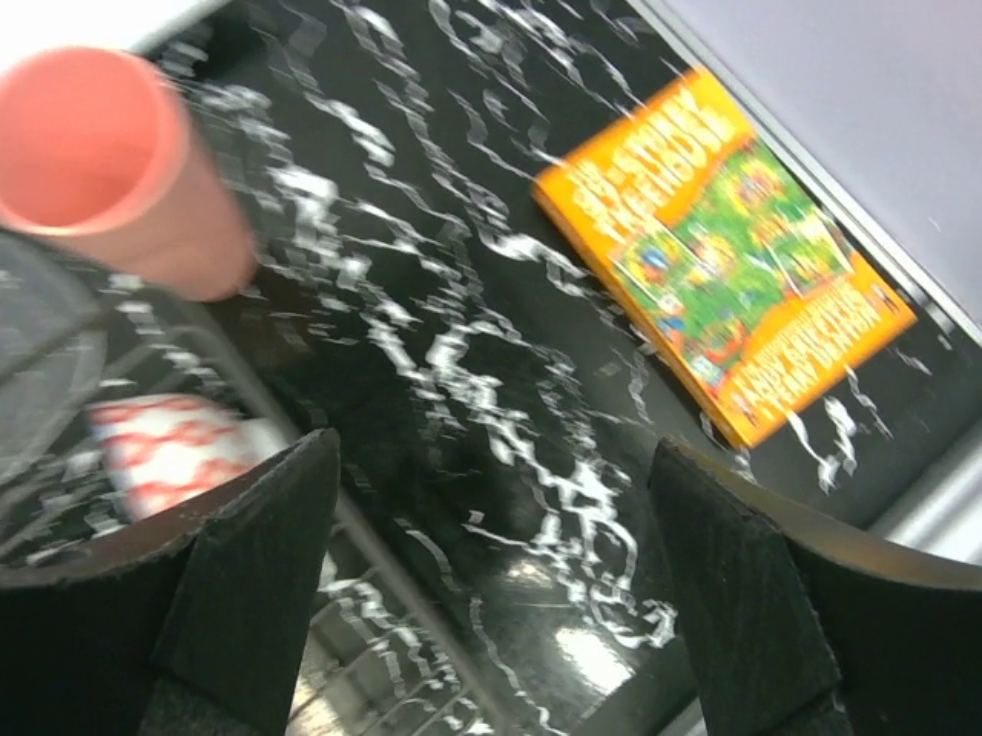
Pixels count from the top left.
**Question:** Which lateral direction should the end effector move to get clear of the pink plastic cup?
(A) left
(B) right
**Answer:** (B)

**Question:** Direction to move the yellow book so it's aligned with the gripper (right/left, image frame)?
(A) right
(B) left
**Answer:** (B)

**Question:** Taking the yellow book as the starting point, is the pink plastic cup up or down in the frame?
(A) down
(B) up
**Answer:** (B)

